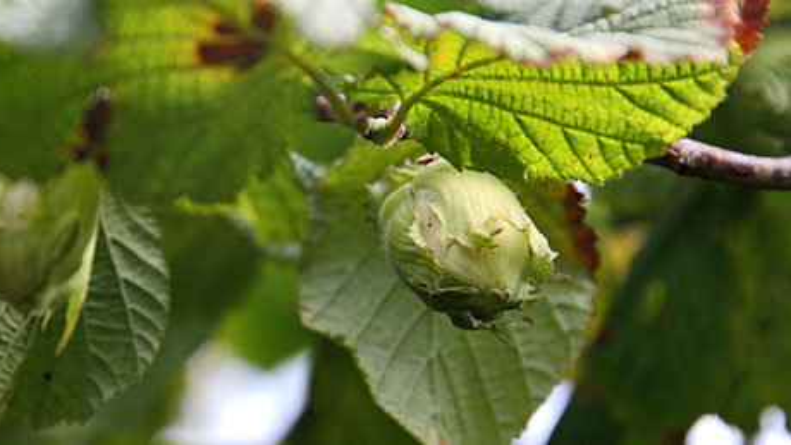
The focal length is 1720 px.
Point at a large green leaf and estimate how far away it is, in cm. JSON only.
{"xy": [93, 344], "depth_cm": 32.3}
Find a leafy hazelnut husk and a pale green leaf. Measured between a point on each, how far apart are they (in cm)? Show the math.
Leafy hazelnut husk: at (461, 243), depth ≈ 26.8 cm
Pale green leaf: at (547, 110), depth ≈ 27.5 cm
Difference in the image plane ≈ 2.5 cm
Depth difference = 27.5 − 26.8 = 0.7 cm
Total distance = √(difference in the image plane² + depth difference²) = √(2.5² + 0.7²) = 2.6 cm
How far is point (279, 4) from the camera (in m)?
0.235
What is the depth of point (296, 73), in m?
0.251
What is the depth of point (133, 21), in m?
0.239
